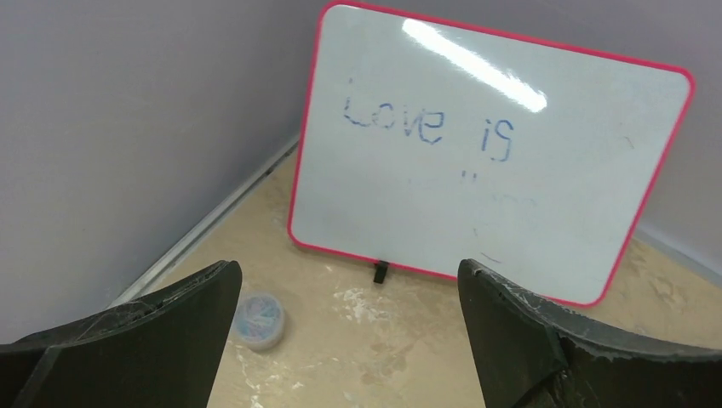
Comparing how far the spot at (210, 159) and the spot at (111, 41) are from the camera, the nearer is the spot at (111, 41).
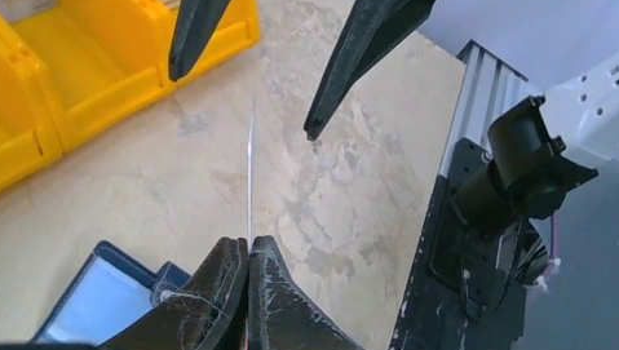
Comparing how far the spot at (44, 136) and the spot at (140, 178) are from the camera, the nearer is the spot at (44, 136).
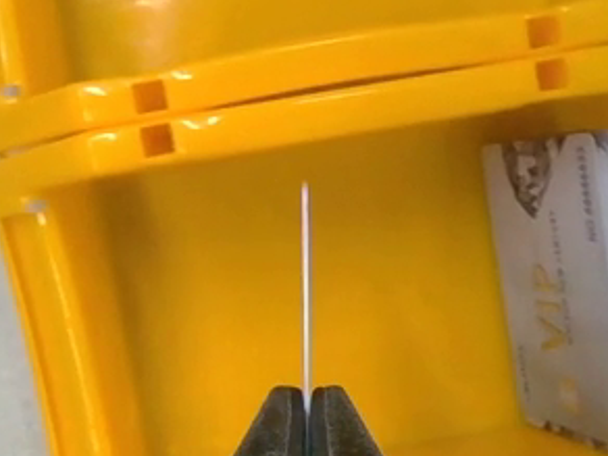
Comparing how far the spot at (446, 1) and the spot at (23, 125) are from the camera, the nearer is the spot at (23, 125).
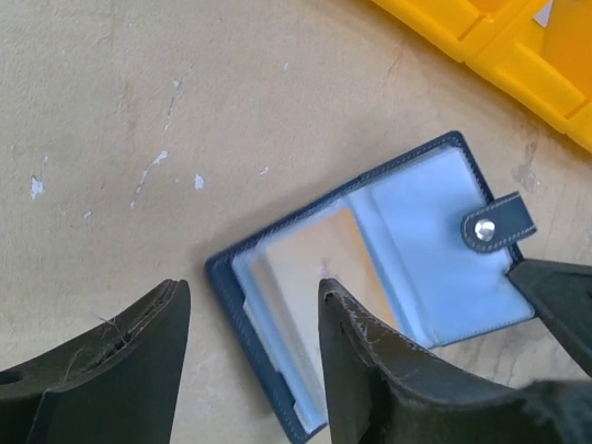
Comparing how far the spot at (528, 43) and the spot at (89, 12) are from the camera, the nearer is the spot at (89, 12).
